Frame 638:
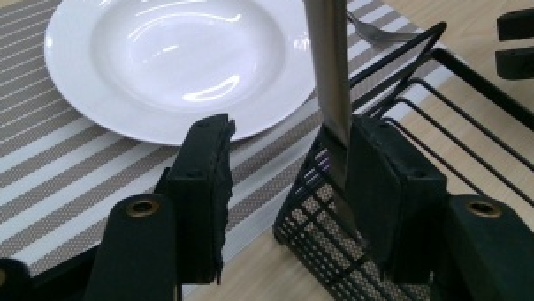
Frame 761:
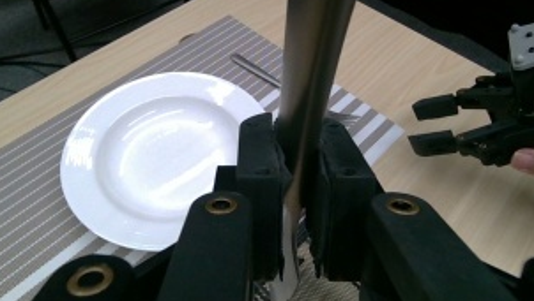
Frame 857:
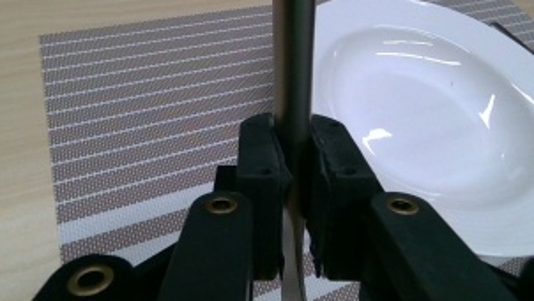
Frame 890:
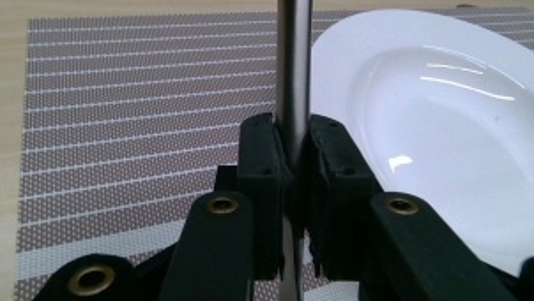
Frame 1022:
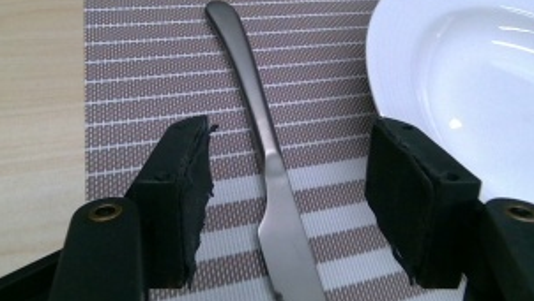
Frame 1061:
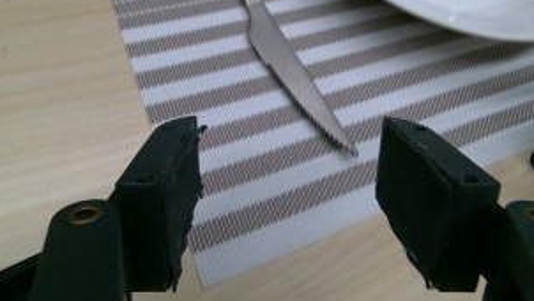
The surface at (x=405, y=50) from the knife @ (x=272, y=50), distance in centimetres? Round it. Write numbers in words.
Nine centimetres.
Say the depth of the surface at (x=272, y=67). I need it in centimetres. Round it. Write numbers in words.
Twenty-two centimetres.
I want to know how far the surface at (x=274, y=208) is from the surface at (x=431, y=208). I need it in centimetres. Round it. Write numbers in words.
Eleven centimetres.
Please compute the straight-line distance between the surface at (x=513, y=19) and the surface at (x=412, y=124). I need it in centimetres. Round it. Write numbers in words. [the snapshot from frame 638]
Twelve centimetres.
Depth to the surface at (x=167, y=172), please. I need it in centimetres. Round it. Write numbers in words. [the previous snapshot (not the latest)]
Eight centimetres.
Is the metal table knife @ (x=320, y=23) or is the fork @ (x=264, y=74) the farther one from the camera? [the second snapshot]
The fork.
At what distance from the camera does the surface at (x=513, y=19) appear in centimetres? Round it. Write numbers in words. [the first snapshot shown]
Thirty-one centimetres.
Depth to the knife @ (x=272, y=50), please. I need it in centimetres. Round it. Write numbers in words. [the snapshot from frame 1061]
Twenty-two centimetres.
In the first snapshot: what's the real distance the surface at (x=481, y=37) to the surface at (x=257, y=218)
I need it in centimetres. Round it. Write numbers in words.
Thirty-two centimetres.
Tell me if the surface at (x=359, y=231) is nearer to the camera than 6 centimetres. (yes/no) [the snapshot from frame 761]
No.
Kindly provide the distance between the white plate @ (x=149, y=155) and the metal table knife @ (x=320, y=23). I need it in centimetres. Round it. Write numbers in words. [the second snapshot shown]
Thirty-seven centimetres.
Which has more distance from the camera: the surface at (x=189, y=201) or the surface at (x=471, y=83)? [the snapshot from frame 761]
The surface at (x=471, y=83).
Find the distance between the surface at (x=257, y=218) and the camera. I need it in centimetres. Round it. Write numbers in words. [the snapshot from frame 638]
Twenty-six centimetres.
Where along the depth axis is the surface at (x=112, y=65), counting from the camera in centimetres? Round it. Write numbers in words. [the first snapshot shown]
Twenty-nine centimetres.
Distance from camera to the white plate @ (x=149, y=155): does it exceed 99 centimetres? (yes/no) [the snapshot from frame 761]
No.
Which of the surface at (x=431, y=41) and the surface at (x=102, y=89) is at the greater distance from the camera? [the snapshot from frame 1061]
The surface at (x=431, y=41).
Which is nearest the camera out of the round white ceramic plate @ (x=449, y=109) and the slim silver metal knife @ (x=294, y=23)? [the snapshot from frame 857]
The slim silver metal knife.
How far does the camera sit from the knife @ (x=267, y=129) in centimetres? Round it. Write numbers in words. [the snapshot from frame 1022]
Nineteen centimetres.
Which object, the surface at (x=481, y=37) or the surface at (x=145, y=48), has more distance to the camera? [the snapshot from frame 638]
The surface at (x=481, y=37).
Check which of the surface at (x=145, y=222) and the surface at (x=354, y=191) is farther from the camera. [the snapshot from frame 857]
The surface at (x=145, y=222).
